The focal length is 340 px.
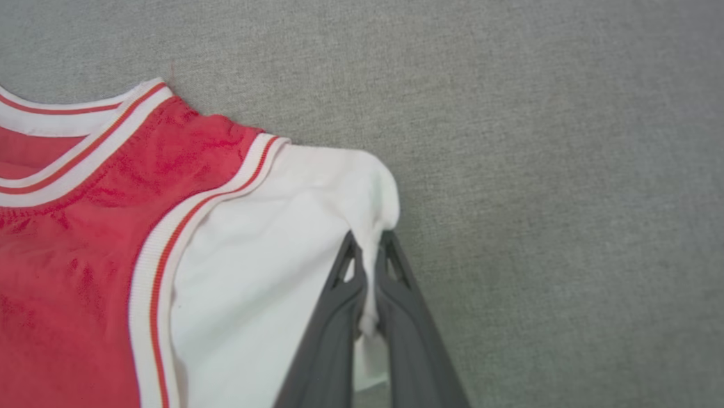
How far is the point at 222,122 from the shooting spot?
0.177m

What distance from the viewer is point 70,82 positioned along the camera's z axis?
0.210m

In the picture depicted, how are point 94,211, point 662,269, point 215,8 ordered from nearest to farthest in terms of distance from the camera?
point 662,269
point 94,211
point 215,8

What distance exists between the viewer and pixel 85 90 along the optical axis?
206 millimetres

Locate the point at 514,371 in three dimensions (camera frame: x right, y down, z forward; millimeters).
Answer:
(65, 72, 140)

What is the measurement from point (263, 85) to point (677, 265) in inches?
8.63

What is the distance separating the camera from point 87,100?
0.666 ft

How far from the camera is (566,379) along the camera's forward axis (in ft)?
0.449

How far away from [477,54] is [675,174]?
11.1 centimetres

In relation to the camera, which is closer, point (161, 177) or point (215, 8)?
point (161, 177)

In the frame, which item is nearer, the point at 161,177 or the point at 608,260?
the point at 608,260

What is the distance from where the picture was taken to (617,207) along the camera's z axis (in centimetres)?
15.2

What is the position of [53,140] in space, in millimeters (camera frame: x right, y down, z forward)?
(-180, -37, 195)

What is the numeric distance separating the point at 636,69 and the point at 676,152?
4.7cm

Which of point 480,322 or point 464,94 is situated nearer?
point 480,322

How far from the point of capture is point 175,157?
174mm

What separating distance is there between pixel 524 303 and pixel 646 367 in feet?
0.183

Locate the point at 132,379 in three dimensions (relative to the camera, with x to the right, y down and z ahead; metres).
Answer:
(-0.096, 0.073, 0.137)

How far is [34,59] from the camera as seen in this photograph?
22.4 centimetres

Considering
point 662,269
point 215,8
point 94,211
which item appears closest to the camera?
point 662,269

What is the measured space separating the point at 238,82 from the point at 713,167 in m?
0.243

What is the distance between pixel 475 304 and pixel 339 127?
4.29 inches

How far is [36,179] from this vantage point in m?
0.173
